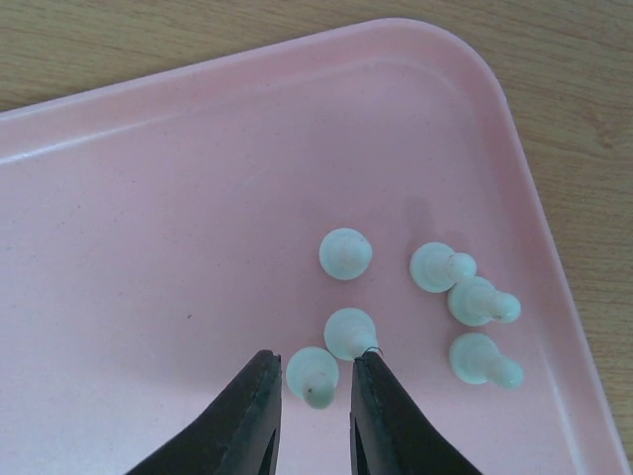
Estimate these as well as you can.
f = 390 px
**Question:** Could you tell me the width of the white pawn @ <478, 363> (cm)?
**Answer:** Roughly 1.3 cm.

